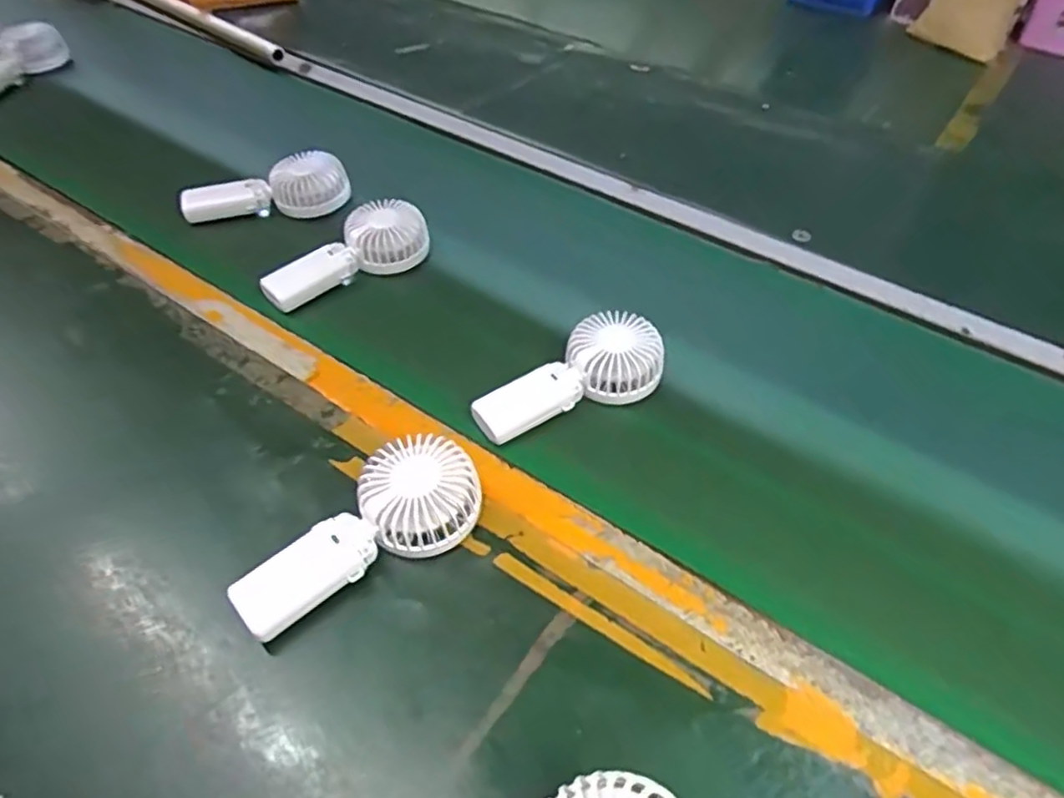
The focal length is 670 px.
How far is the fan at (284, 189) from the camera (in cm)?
78.2
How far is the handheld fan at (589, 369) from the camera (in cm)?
59.7
